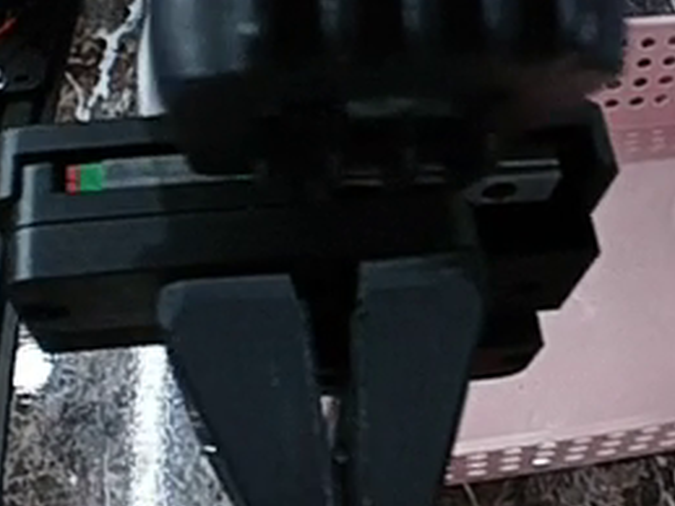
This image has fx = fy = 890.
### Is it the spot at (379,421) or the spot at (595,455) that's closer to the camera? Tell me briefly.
The nearer one is the spot at (379,421).

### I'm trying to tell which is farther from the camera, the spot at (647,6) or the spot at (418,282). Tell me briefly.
The spot at (647,6) is deeper.

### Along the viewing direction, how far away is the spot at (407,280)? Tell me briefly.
Estimated at 125 millimetres.

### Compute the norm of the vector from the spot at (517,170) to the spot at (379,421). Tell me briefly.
That's roughly 48 millimetres.

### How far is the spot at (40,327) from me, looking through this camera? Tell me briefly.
Looks like 134 millimetres.

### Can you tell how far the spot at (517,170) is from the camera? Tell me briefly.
The camera is 142 millimetres from the spot at (517,170).

